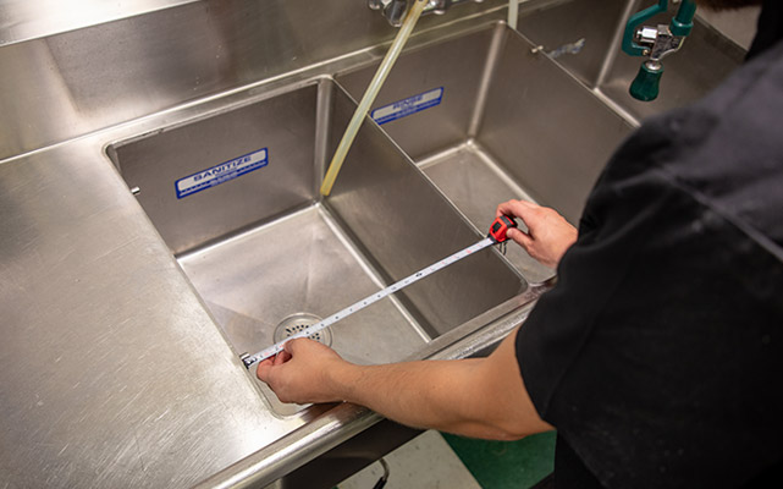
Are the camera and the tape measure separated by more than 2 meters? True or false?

False

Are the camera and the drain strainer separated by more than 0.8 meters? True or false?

True

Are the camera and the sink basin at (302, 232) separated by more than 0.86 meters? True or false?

True

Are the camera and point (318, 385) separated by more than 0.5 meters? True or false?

True

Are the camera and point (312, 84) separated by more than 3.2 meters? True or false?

False

